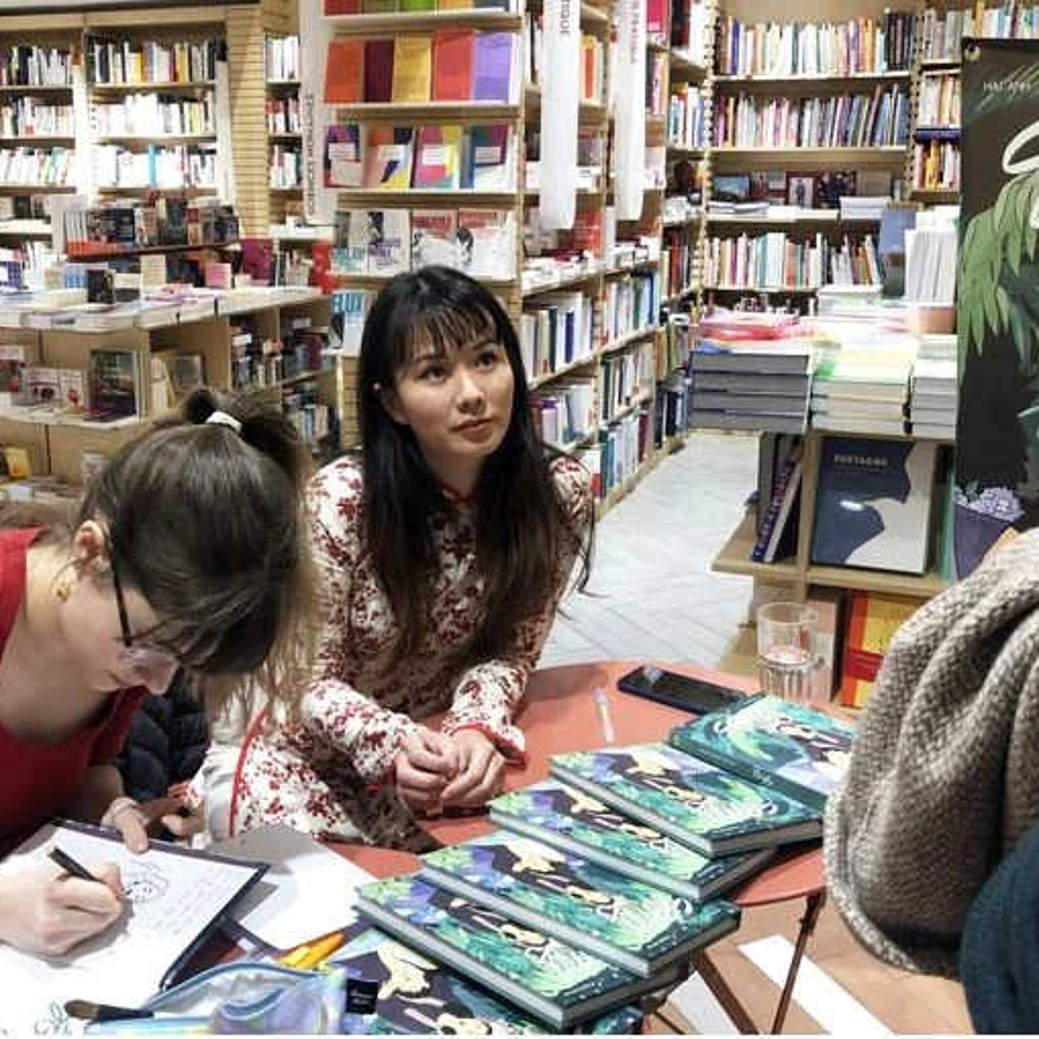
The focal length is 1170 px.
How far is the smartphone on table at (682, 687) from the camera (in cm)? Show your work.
Opposite edges: (617, 681), (747, 696)
True span ≈ 20.8 cm
Span in the image = √((747 - 617)² + (696 - 681)²) = 131 px
Depth = focal length · true span / span in the image = 1170 · 20.8 / 131 = 185.8 cm
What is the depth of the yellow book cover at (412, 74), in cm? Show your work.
Opposite edges: (412, 36), (412, 103)
True span ≈ 24.9 cm
Span in the image = 103 - 36 = 67 px
Depth = focal length · true span / span in the image = 1170 · 24.9 / 67 = 434.8 cm
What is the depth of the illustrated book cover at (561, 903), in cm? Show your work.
Opposite edges: (426, 857), (710, 945)
True span ≈ 30.8 cm
Span in the image = √((710 - 426)² + (945 - 857)²) = 297 px
Depth = focal length · true span / span in the image = 1170 · 30.8 / 297 = 121.3 cm
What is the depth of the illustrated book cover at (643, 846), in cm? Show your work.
Opposite edges: (496, 797), (746, 879)
True span ≈ 29.6 cm
Span in the image = √((746 - 496)² + (879 - 797)²) = 263 px
Depth = focal length · true span / span in the image = 1170 · 29.6 / 263 = 131.7 cm
